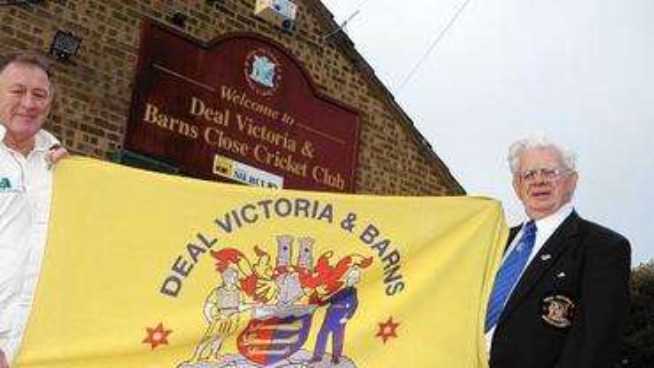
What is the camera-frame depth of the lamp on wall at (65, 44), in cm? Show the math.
Opposite edges: (71, 31), (59, 60)
Real size parallel to the image plane ≈ 24.8 cm
Size in the image = √((71 - 59)² + (60 - 31)²) = 31 px
Focal length ≈ 770 px
Distance from the camera = focal length × real size / size in the image = 770 × 24.8 / 31 = 616.0 cm
